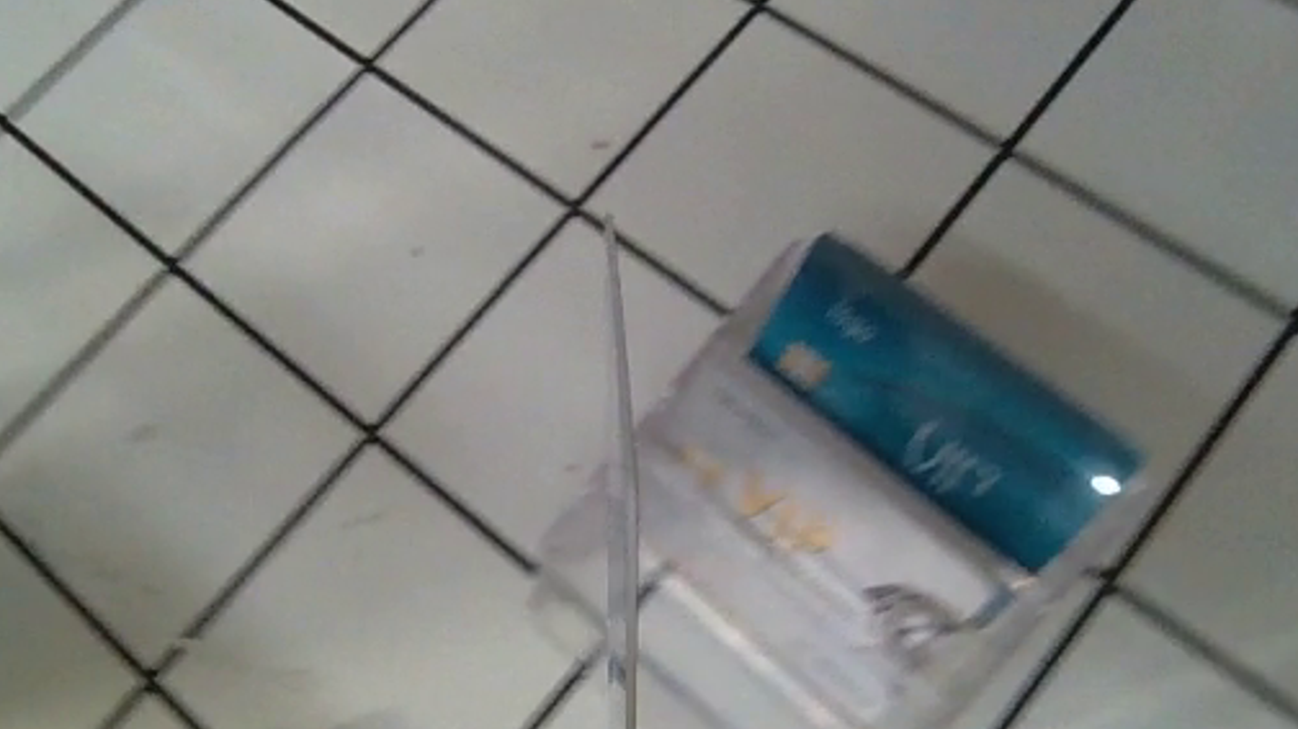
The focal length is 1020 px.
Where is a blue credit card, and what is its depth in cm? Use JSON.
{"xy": [918, 390], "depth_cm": 24.1}
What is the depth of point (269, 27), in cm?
37.5
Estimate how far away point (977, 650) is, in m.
0.24
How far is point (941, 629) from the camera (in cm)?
23.9
